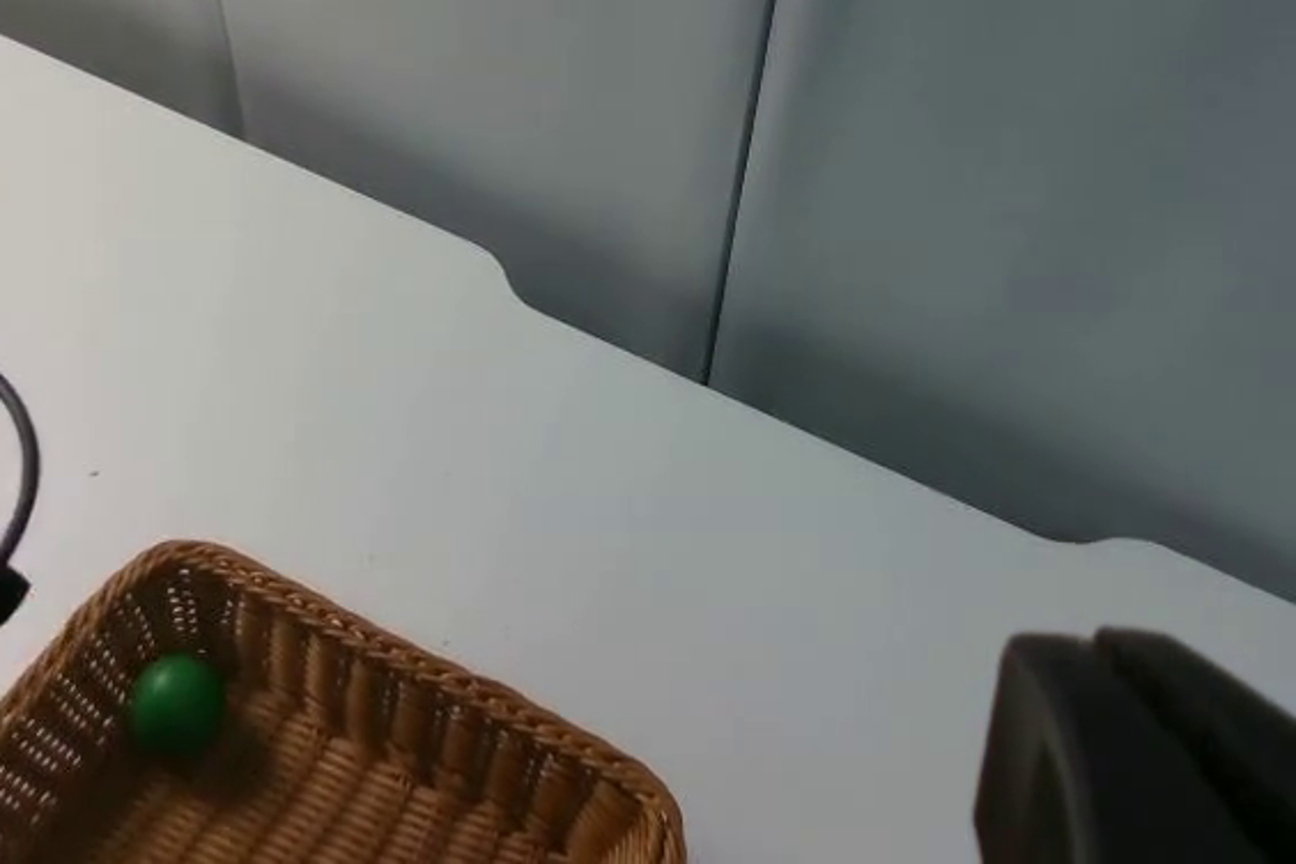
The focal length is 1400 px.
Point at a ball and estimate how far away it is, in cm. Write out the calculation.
Pixel: (175, 715)
Endpoints: (176, 656), (176, 754)
Size in the image = 754 − 656 = 98 px
Actual size ≈ 4.6 cm
Distance from the camera = focal length × actual size / size in the image = 1400 × 4.6 / 98 = 65.7 cm
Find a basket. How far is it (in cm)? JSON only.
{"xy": [364, 750], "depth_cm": 67.6}
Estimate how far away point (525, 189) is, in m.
0.928
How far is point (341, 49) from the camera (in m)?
0.937
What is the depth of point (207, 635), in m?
0.697
